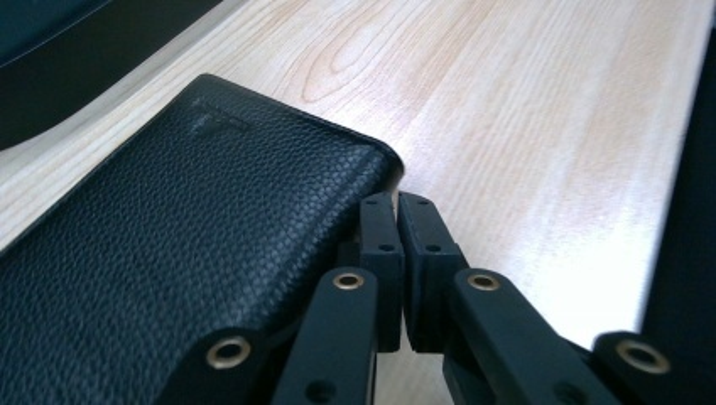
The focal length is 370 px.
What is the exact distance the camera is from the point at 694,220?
118 millimetres

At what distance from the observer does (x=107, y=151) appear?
15.5 cm

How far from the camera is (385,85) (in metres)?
0.161

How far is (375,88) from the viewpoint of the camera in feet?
0.526

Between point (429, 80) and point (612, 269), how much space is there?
10.0 centimetres

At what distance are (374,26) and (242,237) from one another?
0.132 metres

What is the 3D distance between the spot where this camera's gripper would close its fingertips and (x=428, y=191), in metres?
0.026

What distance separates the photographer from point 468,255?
0.387 feet

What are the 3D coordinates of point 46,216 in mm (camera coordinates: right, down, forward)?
(-102, 5, 119)

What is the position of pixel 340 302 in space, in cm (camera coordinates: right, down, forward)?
(-0.3, 1.8, 6.5)

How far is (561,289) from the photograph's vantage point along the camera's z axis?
0.110 m

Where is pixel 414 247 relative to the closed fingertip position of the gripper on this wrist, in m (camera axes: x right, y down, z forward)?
(0.002, 0.003, -0.035)

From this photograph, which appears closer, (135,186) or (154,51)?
(135,186)

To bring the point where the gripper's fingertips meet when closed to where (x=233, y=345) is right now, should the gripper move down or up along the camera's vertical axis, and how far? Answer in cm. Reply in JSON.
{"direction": "down", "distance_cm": 1.6}

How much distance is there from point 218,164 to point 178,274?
3.9cm

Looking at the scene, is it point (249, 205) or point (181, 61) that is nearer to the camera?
point (249, 205)

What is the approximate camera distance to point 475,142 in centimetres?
14.1

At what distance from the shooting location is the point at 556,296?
0.358 feet

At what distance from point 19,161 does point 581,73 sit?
0.244m

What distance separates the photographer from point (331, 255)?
10.4cm

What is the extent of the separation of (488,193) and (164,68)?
164 millimetres

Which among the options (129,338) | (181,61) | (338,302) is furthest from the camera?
(181,61)

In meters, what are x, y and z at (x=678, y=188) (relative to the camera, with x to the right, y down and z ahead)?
(0.110, -0.005, 0.124)

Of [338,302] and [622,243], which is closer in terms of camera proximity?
[338,302]

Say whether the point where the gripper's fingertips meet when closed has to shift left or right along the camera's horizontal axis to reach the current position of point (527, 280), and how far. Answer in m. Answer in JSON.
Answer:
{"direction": "right", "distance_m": 0.042}

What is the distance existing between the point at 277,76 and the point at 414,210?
0.363 feet

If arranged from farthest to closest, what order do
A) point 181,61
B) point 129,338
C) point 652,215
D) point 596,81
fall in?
point 181,61, point 596,81, point 652,215, point 129,338
